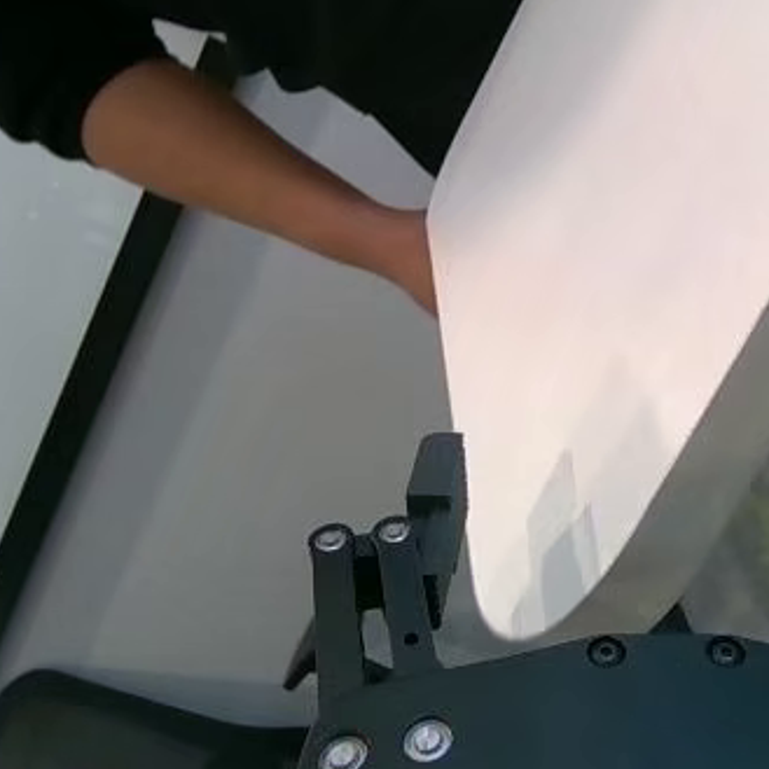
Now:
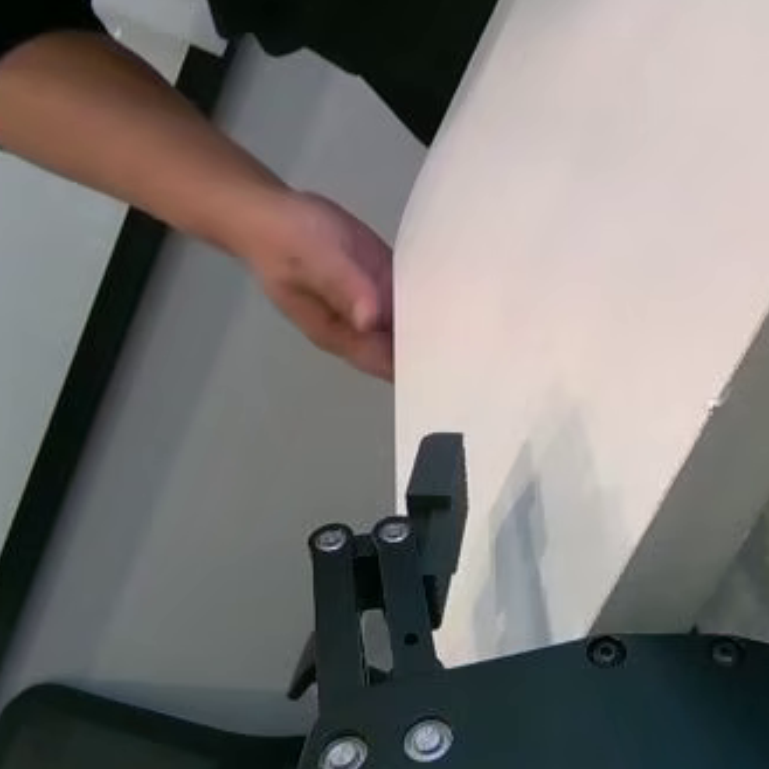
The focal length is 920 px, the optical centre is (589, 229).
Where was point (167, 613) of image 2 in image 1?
[165, 601]
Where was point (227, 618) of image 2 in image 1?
[225, 607]
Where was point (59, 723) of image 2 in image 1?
[55, 709]
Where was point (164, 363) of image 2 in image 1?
[171, 350]
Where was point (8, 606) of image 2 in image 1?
[7, 590]
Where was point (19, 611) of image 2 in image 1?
[19, 595]
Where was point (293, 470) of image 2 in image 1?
[295, 461]
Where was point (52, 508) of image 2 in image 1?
[55, 493]
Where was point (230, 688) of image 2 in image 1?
[225, 678]
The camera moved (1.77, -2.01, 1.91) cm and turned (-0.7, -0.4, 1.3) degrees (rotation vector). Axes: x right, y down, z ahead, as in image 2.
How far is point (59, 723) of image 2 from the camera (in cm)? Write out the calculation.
Match in image 1: (55, 709)
Lens distortion: too large to triangulate
Depth ≈ 138.4 cm
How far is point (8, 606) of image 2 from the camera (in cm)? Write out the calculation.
Match in image 1: (7, 590)
Lens distortion: too large to triangulate
Depth ≈ 134.2 cm
